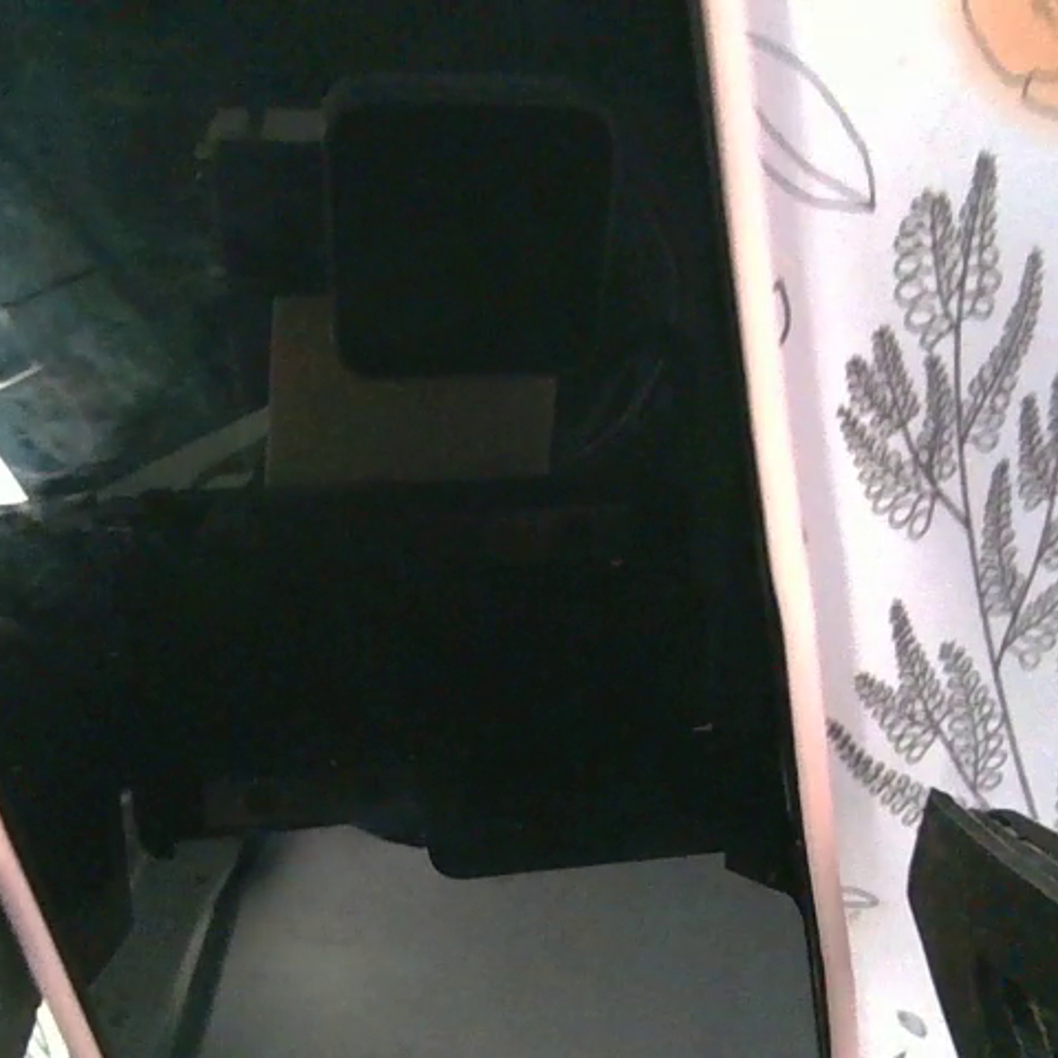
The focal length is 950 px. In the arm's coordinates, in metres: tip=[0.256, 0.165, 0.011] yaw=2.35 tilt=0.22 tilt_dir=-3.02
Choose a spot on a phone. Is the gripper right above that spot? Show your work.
Phone: at (331, 497)
Going straight down, the gripper lands at: (497, 853)
Offset right in the picture ≈ -0.015 m
Offset up in the picture ≈ 0.039 m
Picture right, in the arm's axes = (cos(yaw), sin(yaw)) = (cos(2.35), sin(2.35)) = (-0.703, 0.711)
Picture up, in the arm's axes = (-sin(yaw), cos(yaw)) = (-0.711, -0.703)
Move = offset right · picture right + offset up · picture up = -0.015 · (-0.703, 0.711) + 0.039 · (-0.711, -0.703) = (-0.017, -0.038) m
New position = tip + move = (0.256, 0.165) + (-0.017, -0.038) = (0.239, 0.127) m
Length of the move = √((-0.017)² + (-0.038)²) = 0.042 m
Lined up (within 0.02 m)? 0.042 ≥ 0.02, so no
